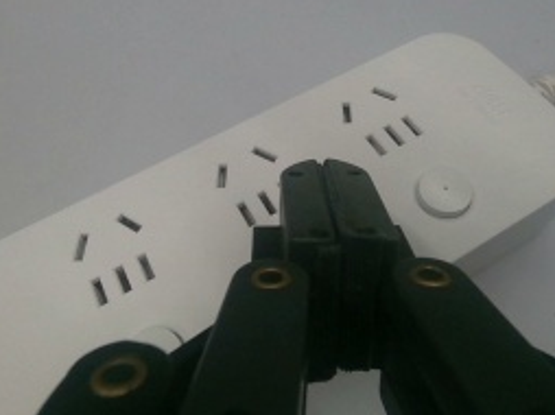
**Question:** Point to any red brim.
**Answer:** I can't see the red brim here.

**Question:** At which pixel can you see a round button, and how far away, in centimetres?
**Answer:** x=444, y=193, 12cm

